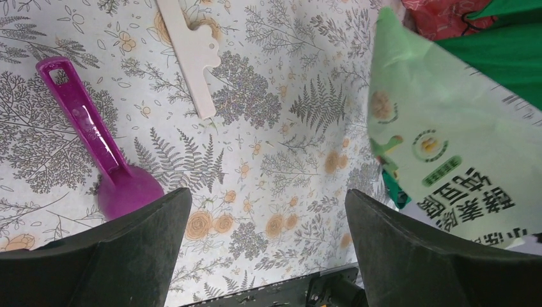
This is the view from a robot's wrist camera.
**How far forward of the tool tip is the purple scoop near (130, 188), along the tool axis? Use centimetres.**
6.0 cm

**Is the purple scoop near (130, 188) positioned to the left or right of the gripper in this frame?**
Left

